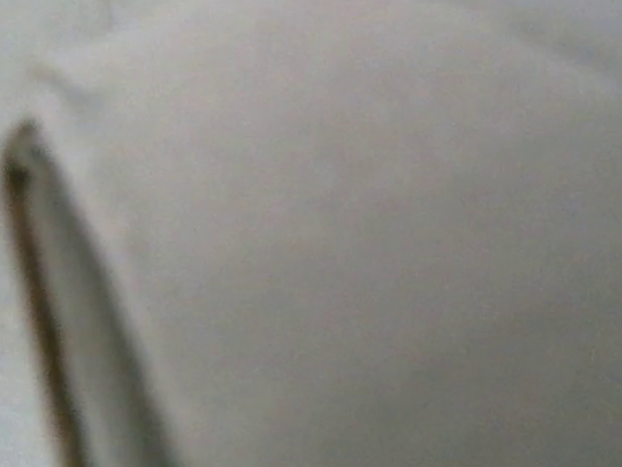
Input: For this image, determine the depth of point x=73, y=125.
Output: ~7.5 in
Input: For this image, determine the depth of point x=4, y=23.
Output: ~7.4 in
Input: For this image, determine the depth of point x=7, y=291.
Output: ~7.6 in
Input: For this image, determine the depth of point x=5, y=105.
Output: ~7.5 in
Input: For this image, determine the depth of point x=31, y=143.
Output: ~7.5 in
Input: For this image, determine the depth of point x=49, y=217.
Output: ~7.5 in
